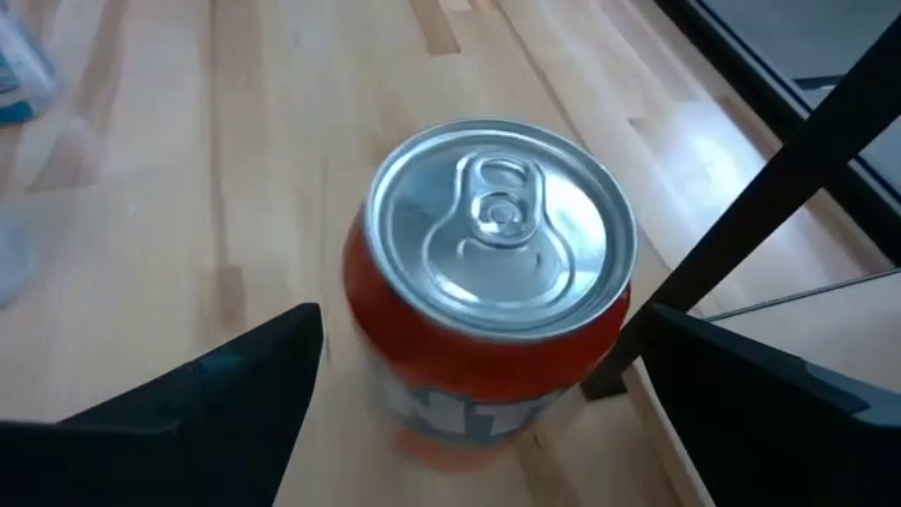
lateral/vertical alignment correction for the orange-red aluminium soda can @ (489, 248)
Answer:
left 3 millimetres, then up 25 millimetres
